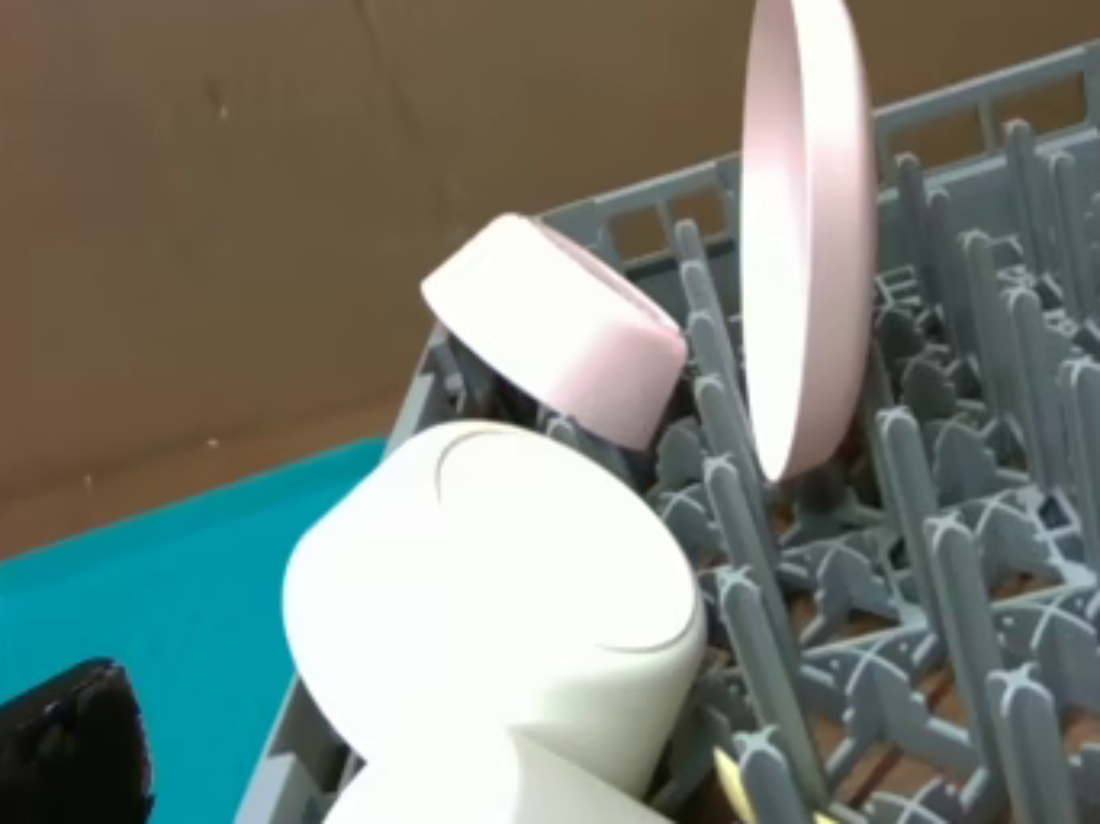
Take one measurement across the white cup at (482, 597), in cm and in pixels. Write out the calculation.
Real size ~ 11.0 cm
Opposite edges: (288, 574), (703, 625)
Size in pixels = sqrt((703 - 288)**2 + (625 - 574)**2) = 418 px
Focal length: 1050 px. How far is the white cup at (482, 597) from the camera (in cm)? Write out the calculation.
Distance = focal length * real size / size in pixels = 1050 * 11.0 / 418 = 27.6 cm
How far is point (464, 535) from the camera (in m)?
0.266
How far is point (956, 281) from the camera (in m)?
0.474
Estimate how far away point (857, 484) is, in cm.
38.8
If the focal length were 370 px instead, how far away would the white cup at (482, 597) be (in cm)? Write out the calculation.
Distance = focal length * real size / size in pixels = 370 * 11.0 / 418 = 9.7 cm
